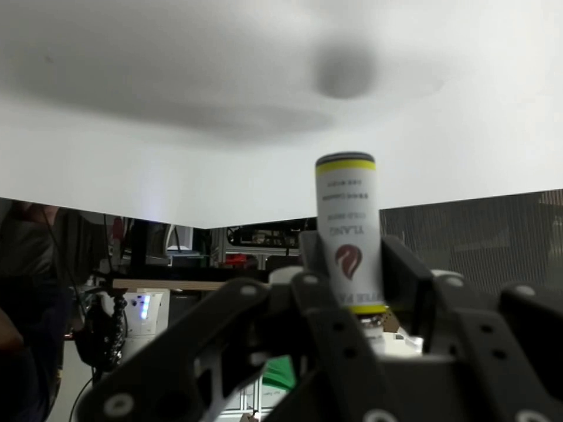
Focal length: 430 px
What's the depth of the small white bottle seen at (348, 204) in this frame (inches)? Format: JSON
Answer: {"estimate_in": 6.2}
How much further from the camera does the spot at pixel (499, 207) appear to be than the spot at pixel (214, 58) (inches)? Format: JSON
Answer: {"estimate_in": 13.1}
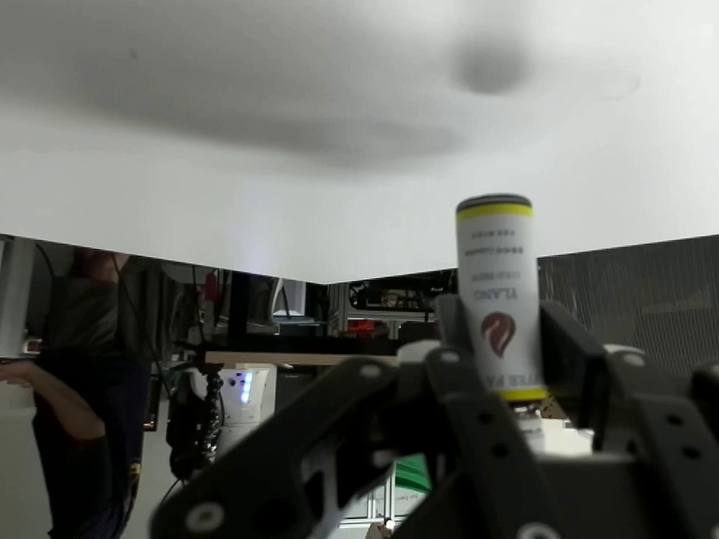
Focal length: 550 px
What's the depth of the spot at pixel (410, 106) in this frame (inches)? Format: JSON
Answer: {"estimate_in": 6.4}
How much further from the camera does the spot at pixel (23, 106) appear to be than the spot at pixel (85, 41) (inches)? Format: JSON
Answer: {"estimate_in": 1.5}
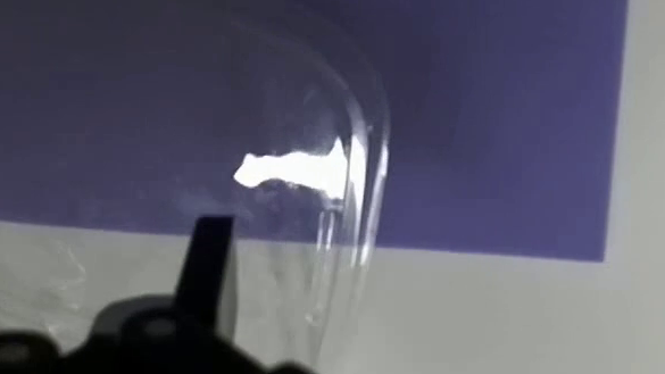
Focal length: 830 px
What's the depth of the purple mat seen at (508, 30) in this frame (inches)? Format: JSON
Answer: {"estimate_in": 8.7}
